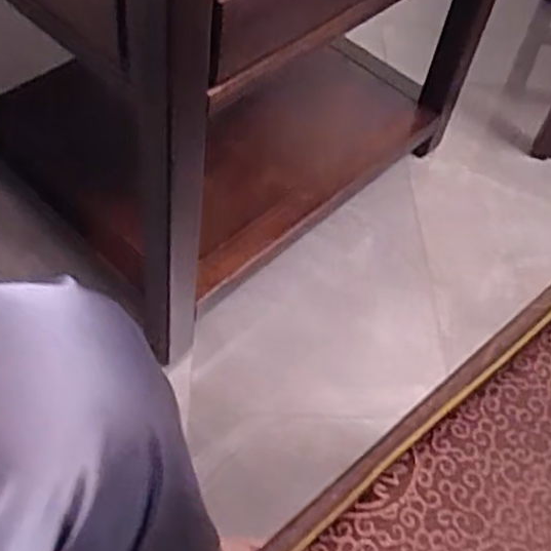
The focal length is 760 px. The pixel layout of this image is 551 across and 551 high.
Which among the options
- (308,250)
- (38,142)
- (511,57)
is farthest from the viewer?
(511,57)

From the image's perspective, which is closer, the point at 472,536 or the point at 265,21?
the point at 472,536

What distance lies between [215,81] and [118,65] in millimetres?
78

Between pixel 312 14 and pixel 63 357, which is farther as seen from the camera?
pixel 312 14

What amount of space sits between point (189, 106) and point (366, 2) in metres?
0.214

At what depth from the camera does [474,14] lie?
93.4 centimetres

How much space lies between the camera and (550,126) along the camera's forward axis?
43.74 inches

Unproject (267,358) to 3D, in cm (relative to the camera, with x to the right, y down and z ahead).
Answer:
(-1.0, 9.7, 92.5)

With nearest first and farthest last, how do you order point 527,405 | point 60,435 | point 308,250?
point 60,435
point 527,405
point 308,250

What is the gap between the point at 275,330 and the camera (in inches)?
37.22

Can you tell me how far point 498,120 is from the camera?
1.415 meters

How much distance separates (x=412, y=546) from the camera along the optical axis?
313 mm

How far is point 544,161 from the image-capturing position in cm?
115.0

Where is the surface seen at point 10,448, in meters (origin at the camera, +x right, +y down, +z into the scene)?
(-0.105, 0.068, 0.309)

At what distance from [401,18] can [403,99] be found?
0.331 meters

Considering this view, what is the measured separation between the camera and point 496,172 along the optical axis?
3.684 ft

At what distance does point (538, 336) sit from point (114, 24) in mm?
368

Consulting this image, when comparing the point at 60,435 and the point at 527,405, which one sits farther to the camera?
the point at 527,405

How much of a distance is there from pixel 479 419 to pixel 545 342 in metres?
0.062

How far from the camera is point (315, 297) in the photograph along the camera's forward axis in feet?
3.233

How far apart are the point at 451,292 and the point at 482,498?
2.208 ft

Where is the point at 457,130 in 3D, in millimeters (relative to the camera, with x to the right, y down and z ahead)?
(288, -231, 1187)

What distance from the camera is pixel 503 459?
339mm
